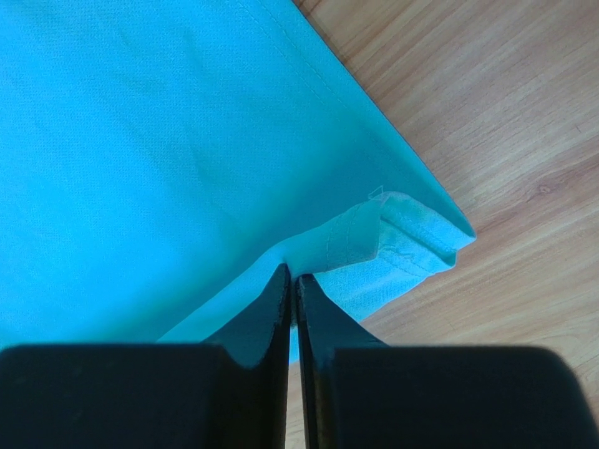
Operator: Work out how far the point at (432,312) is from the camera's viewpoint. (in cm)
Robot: 21.2
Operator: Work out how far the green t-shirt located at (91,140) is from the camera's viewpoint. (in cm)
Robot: 21.2
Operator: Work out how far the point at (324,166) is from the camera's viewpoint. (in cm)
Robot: 19.2
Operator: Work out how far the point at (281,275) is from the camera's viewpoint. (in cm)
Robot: 13.0
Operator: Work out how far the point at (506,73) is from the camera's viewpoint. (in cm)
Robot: 16.0
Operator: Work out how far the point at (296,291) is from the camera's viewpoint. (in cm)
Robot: 12.1
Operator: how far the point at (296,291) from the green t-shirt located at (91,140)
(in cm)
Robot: 15.7
